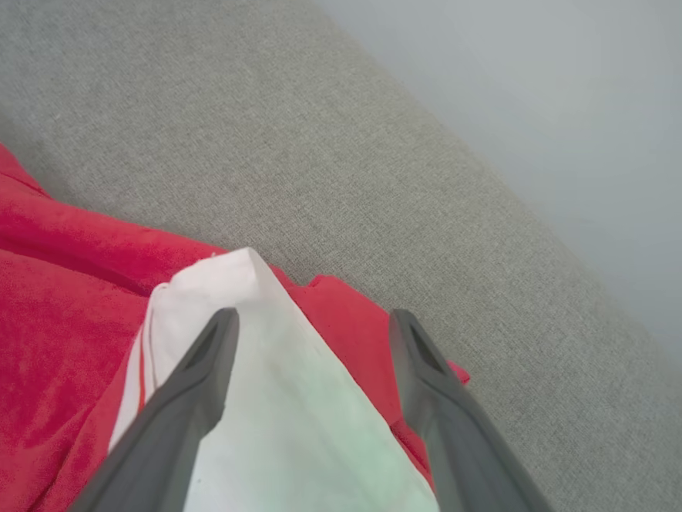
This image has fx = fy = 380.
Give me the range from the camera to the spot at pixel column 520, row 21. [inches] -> around 13.4 in
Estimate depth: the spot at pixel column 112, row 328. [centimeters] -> around 15.5 cm
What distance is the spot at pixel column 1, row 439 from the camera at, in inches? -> around 5.2 in
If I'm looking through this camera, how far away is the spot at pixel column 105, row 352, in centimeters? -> around 15.3 cm
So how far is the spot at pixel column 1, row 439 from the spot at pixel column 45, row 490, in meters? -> around 0.026 m
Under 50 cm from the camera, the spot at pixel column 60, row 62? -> yes
